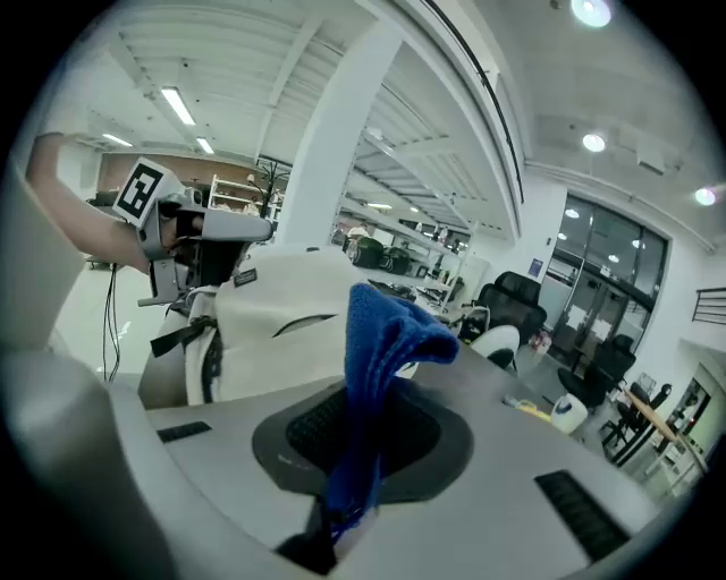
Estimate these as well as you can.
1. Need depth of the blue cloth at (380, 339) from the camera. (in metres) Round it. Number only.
0.1
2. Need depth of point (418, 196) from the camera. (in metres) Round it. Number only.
1.6
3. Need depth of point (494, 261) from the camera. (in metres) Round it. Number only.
4.4
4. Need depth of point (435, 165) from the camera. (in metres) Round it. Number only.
2.5
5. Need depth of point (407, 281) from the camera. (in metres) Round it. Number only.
1.6
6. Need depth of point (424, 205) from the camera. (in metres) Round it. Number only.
1.9
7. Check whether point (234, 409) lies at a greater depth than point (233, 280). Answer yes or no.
No.
